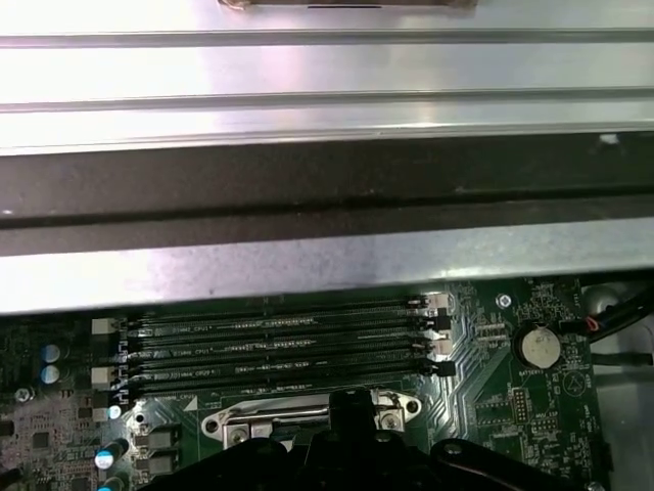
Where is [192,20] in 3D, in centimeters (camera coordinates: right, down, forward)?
(-7.8, -13.4, 23.4)

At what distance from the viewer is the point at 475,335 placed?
20.2 cm

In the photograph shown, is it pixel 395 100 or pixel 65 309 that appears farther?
pixel 395 100

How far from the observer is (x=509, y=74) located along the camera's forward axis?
24.6 centimetres

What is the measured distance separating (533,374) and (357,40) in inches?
8.29

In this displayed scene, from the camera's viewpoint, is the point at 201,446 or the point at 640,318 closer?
the point at 201,446

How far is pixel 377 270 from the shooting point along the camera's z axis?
0.050 metres

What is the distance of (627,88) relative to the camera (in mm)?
252

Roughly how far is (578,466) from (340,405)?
149mm

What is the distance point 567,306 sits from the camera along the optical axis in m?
0.208

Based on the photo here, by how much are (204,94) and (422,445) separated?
0.718 ft

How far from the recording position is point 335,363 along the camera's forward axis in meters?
0.192

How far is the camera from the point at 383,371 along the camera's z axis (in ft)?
0.635

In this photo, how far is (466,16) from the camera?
0.815ft

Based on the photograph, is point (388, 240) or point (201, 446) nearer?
point (388, 240)

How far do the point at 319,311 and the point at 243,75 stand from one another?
0.469ft

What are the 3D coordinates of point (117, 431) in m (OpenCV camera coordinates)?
(-0.095, 0.082, 0.183)

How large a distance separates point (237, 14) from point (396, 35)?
0.096 metres

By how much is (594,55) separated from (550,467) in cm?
24.4

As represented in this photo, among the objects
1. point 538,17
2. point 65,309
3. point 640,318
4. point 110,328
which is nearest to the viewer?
point 65,309

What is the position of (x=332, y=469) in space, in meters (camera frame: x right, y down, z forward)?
(0.002, 0.050, 0.092)

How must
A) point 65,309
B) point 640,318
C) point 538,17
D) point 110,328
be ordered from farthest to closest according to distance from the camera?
1. point 538,17
2. point 640,318
3. point 110,328
4. point 65,309

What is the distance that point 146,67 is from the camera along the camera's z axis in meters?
0.229
